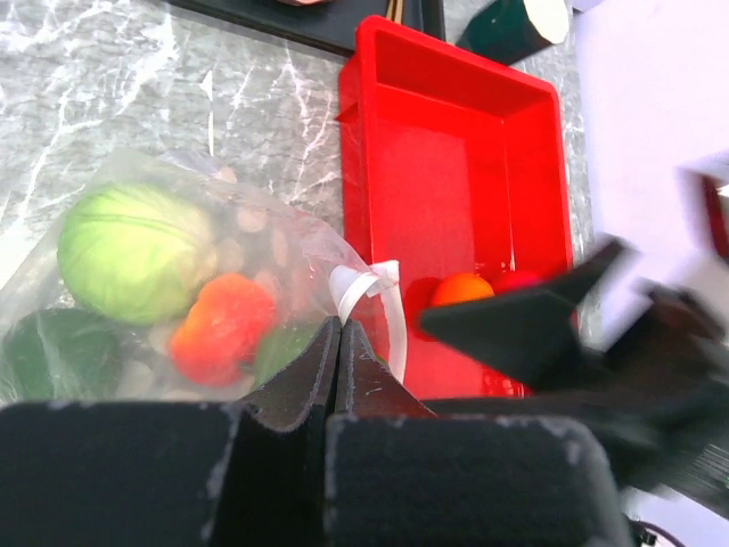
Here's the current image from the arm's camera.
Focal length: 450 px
the spot at (680, 203) observed depth: 650 millimeters
the spot at (624, 233) depth value: 718 millimeters
depth offset the spot at (358, 125) relative to the spot at (325, 411): 345 millimeters
the spot at (39, 332) depth from viewpoint: 262 millimeters
